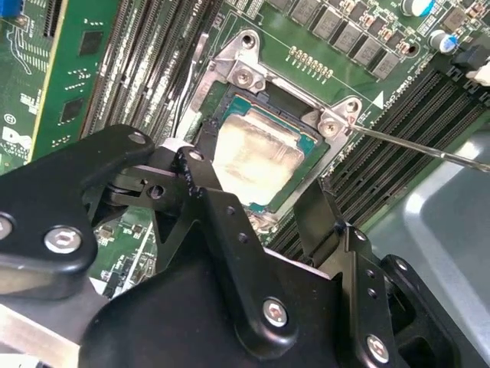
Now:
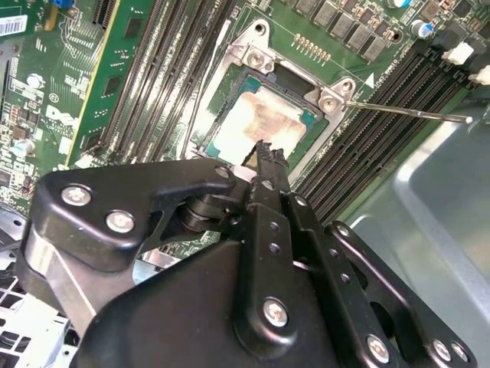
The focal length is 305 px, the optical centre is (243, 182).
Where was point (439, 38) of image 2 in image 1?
[465, 54]
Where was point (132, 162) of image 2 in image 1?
hidden
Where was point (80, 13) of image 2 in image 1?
[30, 22]
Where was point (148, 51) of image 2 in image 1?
[116, 67]
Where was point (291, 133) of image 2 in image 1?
[287, 161]
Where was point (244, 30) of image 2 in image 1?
[229, 42]
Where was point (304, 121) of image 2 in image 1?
[301, 147]
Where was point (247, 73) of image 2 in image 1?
[234, 92]
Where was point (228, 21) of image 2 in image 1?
[207, 34]
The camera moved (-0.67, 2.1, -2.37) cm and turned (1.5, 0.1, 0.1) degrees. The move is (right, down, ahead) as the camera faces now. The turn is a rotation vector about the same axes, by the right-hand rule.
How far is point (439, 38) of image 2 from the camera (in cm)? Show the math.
Same point in image 1: (465, 54)
Lens distortion: small
Corrected for the turn = (465, 54) rotated by (-1.5, -0.1, -0.1) degrees = (462, 63)
Disparity in y = 63 - 38 = 25 px
Pixels from centre = 63 - 182 = -119 px
Depth = (focal length * move down - pixels from centre * move ahead) / disparity = (305 * 2.1 - (-119) * (-2.37)) / 25 = (640.5 - 282.03) / 25 = 358.47 / 25 = 14.3 cm
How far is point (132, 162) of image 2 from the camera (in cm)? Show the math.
Same point in image 1: hidden, so can't triangulate
Estimated depth: about 18.7 cm
